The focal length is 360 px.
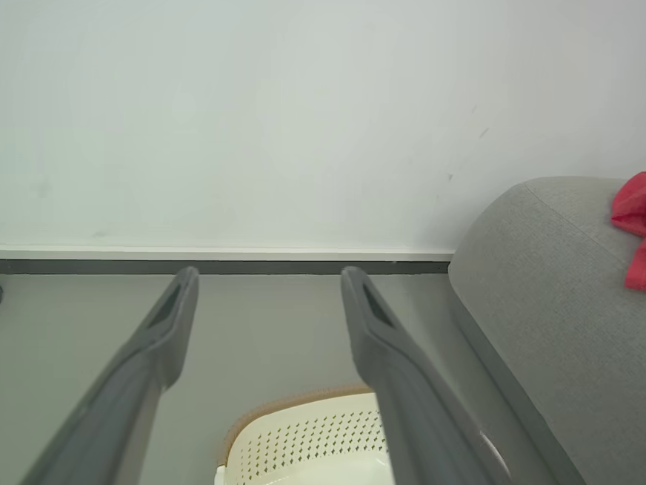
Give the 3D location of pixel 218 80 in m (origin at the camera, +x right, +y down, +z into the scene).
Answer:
(-0.160, -0.251, 0.550)

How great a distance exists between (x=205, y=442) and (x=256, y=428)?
0.146m

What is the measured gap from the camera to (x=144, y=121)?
0.549 meters

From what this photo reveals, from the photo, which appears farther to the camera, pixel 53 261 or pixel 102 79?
pixel 53 261

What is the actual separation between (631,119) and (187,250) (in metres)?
0.933

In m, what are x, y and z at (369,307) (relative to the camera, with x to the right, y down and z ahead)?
(0.012, 0.017, 0.098)

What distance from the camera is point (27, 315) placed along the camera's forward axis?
557 mm

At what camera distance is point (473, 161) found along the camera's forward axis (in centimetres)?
76.2

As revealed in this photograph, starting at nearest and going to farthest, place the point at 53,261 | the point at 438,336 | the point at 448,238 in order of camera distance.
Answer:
the point at 53,261 < the point at 438,336 < the point at 448,238

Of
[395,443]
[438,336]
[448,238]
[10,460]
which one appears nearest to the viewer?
[395,443]

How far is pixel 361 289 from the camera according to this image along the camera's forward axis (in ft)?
0.341

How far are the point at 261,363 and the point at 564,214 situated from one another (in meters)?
0.522

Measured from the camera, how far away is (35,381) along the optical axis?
477mm

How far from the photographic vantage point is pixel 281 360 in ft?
2.077

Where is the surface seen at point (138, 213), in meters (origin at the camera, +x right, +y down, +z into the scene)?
(-0.341, -0.055, 0.631)

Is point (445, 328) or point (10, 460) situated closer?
point (10, 460)

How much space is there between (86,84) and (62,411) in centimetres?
49.2

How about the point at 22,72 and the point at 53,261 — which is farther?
the point at 53,261

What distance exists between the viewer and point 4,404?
43.8 centimetres

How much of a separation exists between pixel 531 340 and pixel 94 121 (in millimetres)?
743

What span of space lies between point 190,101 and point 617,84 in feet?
2.568

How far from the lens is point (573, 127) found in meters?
0.775

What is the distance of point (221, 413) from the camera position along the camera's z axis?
1.733ft
